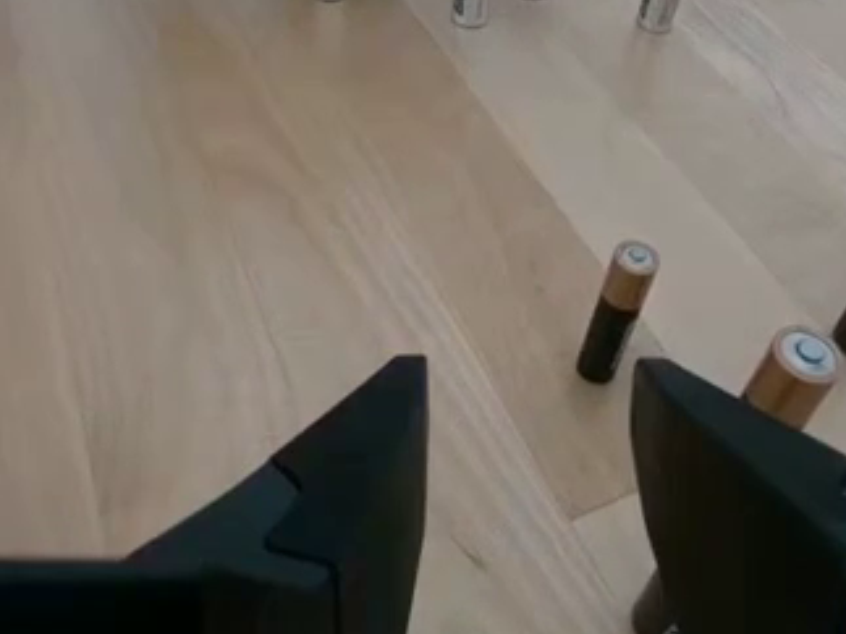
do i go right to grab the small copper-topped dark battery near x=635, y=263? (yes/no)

yes

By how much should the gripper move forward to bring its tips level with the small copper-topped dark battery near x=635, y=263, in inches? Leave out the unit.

2.8

